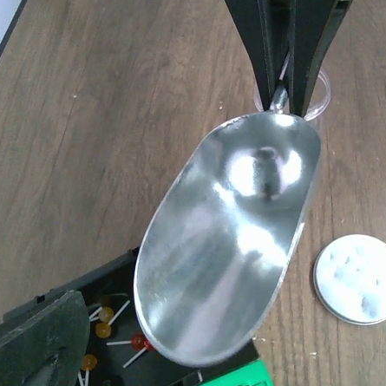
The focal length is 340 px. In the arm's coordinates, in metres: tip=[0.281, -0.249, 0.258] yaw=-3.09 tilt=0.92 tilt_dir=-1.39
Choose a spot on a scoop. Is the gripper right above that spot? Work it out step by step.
Scoop: at (232, 238)
Where the gripper would land: (252, 317)
Offset right in the picture ≈ -0.010 m
Offset up in the picture ≈ 0.033 m
Picture right, in the arm's axes = (cos(yaw), sin(yaw)) = (cos(-3.09), sin(-3.09)) = (-0.999, -0.052)
Picture up, in the arm's axes = (-sin(yaw), cos(yaw)) = (0.052, -0.999)
Move = offset right × picture right + offset up × picture up = -0.010 × (-0.999, -0.052) + 0.033 × (0.052, -0.999) = (0.012, -0.032) m
Target = tip + move = (0.281, -0.249) + (0.012, -0.032) = (0.293, -0.281) m
Length of the move = √(0.012² + (-0.032)²) = 0.034 m
Lined up (within 0.02 m)? 0.034 ≥ 0.02, so no
